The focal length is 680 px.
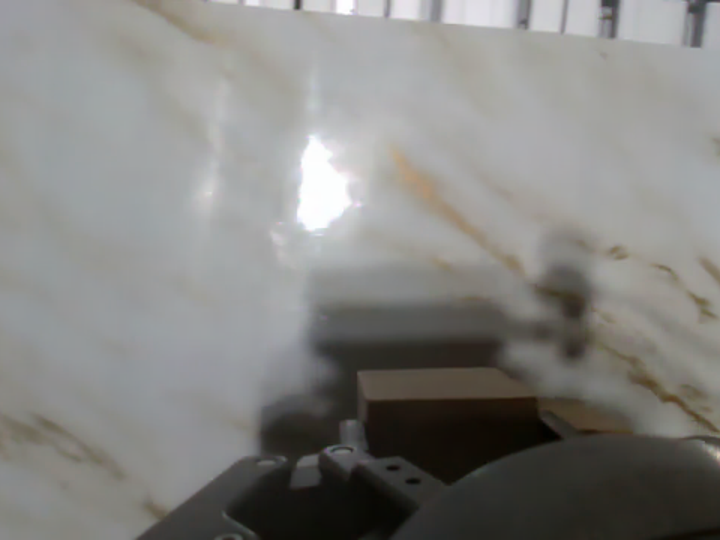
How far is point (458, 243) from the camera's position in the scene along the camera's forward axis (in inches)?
13.85

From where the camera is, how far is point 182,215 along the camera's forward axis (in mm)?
344

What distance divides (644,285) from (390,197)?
5.46 inches

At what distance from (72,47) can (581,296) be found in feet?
0.946

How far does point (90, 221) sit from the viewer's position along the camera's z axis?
0.341m

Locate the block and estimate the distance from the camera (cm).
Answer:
[447, 405], 18.3 cm

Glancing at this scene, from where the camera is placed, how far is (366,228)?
349 mm

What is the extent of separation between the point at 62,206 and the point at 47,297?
47 millimetres

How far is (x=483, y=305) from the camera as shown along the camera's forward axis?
0.354m

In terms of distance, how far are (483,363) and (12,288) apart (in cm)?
24.5

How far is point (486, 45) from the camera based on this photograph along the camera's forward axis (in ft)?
1.146

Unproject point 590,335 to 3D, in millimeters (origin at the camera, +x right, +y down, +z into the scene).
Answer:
(119, 34, 357)

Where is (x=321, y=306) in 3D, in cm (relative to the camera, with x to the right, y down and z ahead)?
(-2.0, 1.9, 34.9)

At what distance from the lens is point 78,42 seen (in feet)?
1.109

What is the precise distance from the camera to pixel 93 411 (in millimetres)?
344
